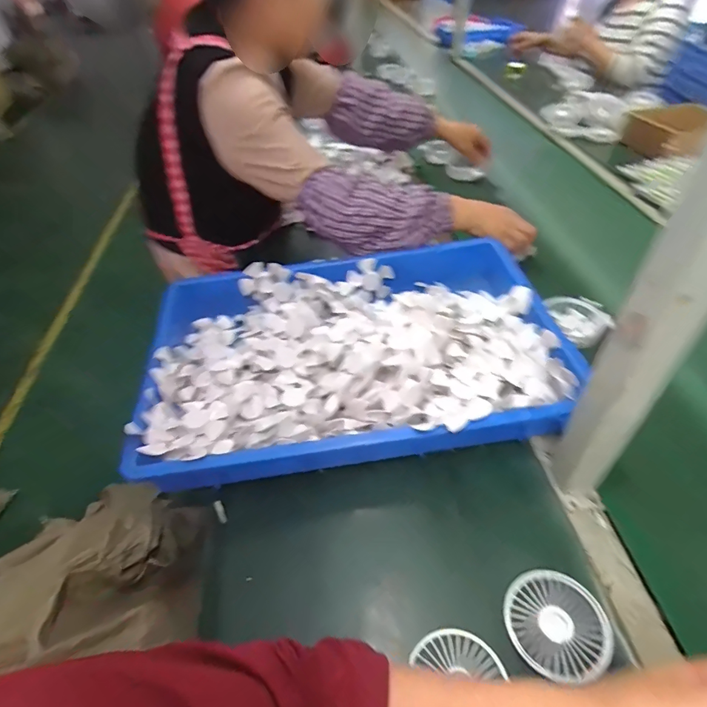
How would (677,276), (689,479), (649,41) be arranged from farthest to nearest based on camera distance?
(649,41)
(689,479)
(677,276)

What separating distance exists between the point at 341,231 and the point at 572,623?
2.085ft

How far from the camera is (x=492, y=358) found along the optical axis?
52.5cm

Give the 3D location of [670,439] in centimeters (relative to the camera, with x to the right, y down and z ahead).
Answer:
(45.7, 12.4, 62.9)

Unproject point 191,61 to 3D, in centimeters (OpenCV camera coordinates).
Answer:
(-26.1, -46.9, 71.6)

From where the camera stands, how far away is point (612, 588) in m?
0.426

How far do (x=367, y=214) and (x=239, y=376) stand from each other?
1.118 feet

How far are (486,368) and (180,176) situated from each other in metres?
0.669

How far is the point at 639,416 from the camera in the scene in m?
0.407

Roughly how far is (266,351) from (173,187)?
0.407m

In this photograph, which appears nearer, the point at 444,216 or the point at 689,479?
the point at 689,479

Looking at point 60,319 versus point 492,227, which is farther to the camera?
point 60,319

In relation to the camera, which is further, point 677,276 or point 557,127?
point 557,127

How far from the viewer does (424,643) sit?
0.399 meters

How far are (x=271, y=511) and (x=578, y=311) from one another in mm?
551

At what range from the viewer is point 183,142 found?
2.552 feet

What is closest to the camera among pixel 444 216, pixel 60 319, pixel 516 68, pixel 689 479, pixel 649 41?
pixel 689 479

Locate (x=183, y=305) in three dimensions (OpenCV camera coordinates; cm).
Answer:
(-28.3, -7.9, 72.6)

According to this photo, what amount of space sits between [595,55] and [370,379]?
1886mm

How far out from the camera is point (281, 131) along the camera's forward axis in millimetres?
720

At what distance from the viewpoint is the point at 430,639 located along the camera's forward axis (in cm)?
40.1

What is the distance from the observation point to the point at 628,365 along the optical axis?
0.364m

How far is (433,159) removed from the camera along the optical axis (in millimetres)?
1202
